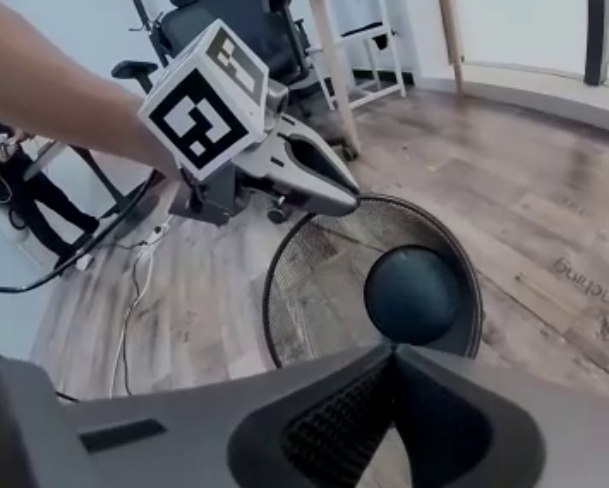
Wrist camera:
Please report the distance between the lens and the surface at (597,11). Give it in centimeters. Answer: approx. 33 cm
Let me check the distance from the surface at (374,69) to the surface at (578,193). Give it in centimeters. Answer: approx. 158 cm
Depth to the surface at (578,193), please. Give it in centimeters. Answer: approx. 41 cm
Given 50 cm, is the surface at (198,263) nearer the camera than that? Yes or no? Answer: no
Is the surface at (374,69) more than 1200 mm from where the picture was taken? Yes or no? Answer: yes
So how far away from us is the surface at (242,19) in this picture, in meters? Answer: approx. 0.95 m
